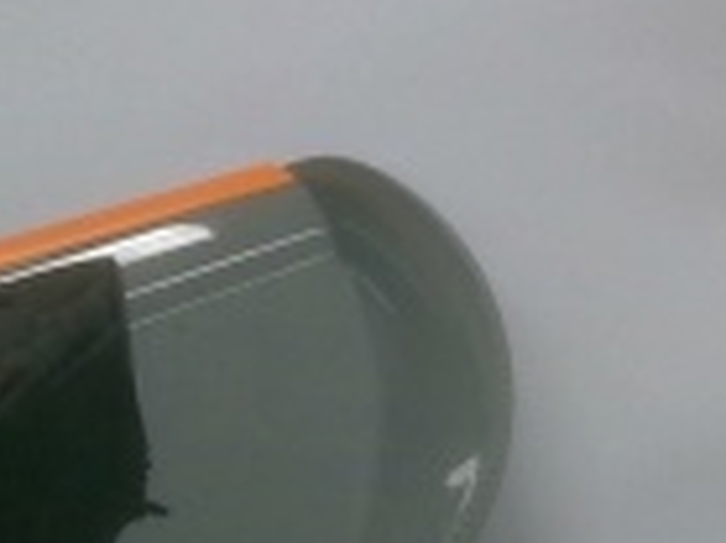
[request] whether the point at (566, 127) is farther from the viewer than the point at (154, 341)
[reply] yes
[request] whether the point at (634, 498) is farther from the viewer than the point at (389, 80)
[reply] no
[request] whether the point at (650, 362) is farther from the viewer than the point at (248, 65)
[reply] no
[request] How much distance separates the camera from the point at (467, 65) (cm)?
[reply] 33.4
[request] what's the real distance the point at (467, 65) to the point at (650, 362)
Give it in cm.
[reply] 12.9
